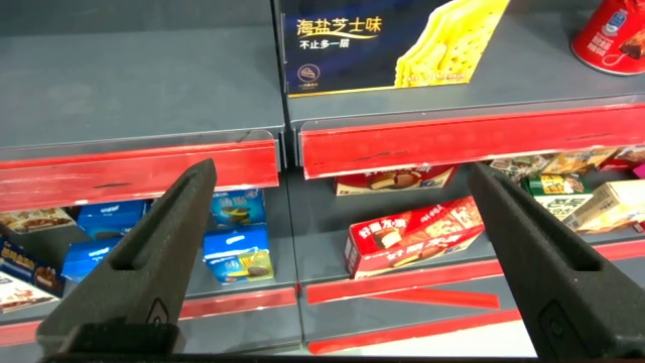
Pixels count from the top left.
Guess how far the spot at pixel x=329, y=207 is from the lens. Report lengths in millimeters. 617 mm.
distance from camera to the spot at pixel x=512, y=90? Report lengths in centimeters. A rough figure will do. 26 cm.
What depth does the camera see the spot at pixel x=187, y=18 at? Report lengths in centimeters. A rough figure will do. 28 cm.
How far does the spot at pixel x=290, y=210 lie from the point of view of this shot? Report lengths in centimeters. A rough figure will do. 61 cm.
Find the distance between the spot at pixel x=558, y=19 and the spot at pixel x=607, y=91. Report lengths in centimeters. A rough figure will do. 10 cm.
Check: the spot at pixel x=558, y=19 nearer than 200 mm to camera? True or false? False.
